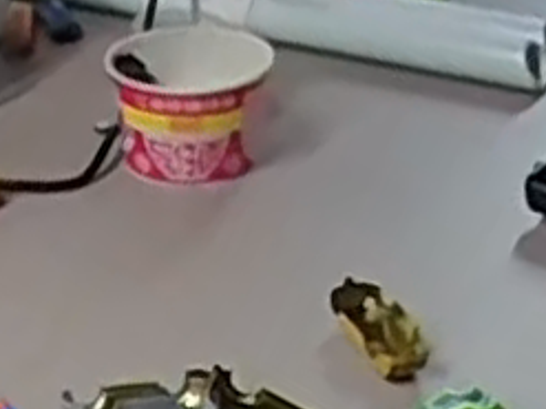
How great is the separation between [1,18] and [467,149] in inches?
15.32

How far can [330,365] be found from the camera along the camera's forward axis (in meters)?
0.671

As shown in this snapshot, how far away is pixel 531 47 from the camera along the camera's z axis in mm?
876

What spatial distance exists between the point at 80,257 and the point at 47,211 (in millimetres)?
37

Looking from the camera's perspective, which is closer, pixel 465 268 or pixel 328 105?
pixel 465 268

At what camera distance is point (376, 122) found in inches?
33.97

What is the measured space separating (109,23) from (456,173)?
1.050 ft

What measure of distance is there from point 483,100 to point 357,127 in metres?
0.077

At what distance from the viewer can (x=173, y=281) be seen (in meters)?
0.853

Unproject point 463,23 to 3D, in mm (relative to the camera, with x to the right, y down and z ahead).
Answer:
(113, -108, 885)

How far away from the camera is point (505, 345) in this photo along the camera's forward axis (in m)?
0.819

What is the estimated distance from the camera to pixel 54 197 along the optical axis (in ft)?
2.683

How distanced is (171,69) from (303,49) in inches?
4.19

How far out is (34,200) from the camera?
2.674 feet

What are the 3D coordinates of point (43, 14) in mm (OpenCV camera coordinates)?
(-167, -138, 1039)

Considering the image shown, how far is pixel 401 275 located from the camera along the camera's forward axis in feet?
2.699

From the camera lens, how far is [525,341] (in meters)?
0.807

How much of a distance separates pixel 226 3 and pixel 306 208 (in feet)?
0.777

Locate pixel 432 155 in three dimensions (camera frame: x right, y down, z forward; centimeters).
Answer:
(8.9, -2.7, 82.3)
